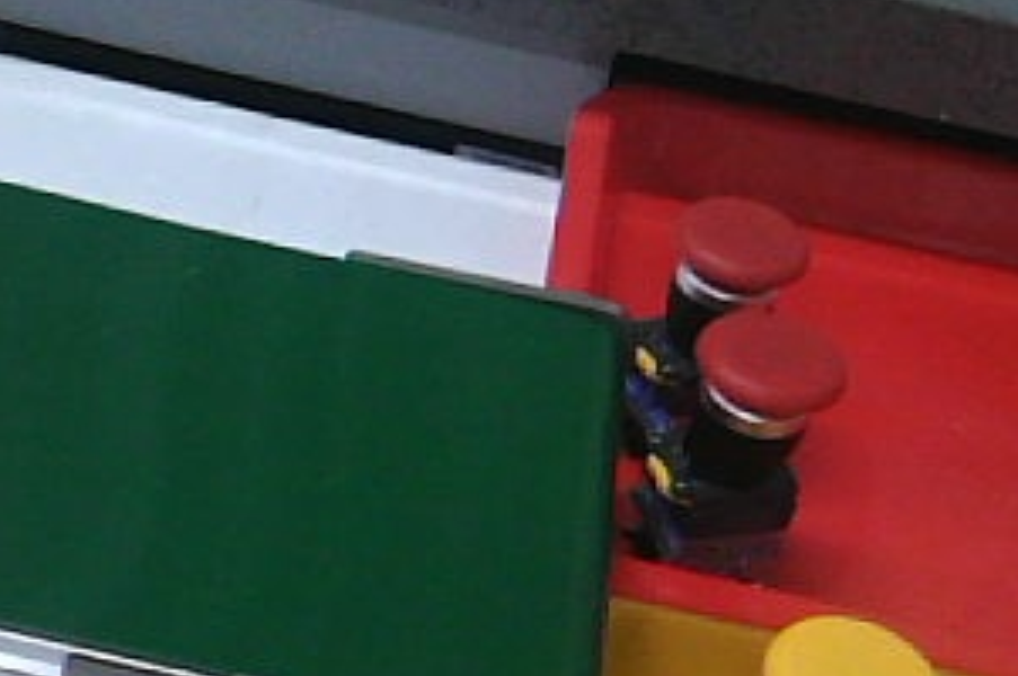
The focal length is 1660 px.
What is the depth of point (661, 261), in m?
0.574
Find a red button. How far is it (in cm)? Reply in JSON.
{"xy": [742, 248], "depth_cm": 45.6}
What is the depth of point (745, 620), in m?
0.425
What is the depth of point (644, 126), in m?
0.586
